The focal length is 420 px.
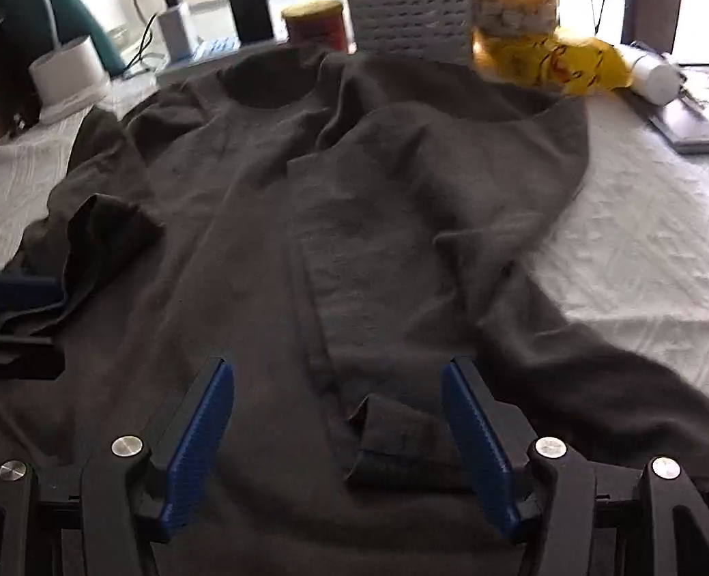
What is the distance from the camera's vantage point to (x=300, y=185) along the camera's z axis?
22.3 cm

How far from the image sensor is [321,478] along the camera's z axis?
0.128 meters

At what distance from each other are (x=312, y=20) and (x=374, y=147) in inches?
6.96

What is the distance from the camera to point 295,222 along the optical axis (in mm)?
206

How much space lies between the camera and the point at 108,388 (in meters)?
0.156

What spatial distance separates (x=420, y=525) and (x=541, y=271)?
0.379 ft

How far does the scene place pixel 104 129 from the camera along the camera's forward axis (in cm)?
25.7

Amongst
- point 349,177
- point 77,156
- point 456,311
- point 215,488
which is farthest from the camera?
point 77,156

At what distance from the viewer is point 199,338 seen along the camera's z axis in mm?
167

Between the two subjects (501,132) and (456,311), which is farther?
(501,132)

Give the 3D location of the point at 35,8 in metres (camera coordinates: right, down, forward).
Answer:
(-0.396, -0.339, 0.319)

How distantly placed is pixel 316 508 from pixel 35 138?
501 millimetres

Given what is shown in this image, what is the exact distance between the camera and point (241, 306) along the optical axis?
0.177 m

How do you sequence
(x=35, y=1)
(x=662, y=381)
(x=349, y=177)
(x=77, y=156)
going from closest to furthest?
(x=662, y=381) → (x=349, y=177) → (x=77, y=156) → (x=35, y=1)

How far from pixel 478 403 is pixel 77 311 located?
0.201m

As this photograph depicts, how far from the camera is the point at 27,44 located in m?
0.356

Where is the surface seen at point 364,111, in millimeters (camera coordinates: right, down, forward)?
(6, -100, 224)

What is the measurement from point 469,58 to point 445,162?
0.158m

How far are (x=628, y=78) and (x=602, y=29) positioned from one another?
251 mm

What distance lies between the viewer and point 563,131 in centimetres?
20.9

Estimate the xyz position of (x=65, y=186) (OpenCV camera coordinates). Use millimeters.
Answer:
(-191, -63, 223)

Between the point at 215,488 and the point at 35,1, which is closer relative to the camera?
the point at 215,488
